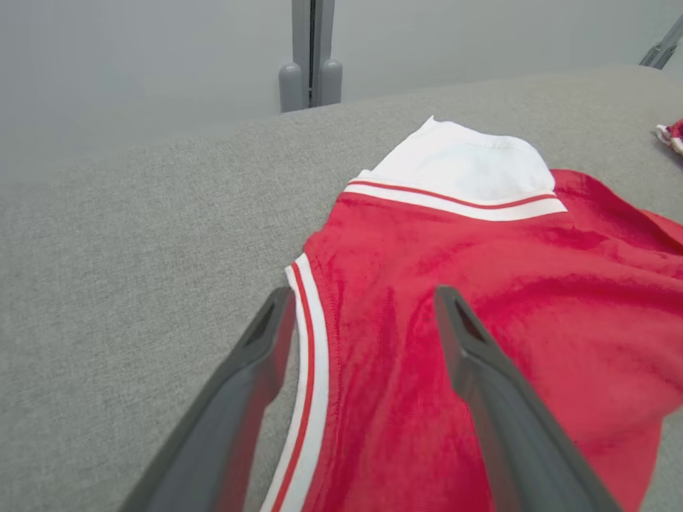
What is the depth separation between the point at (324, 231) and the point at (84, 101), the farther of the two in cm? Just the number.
27.6
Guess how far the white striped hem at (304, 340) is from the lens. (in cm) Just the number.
18.3
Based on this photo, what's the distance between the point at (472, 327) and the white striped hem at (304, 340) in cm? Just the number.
11.5
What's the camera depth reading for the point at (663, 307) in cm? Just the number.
19.1
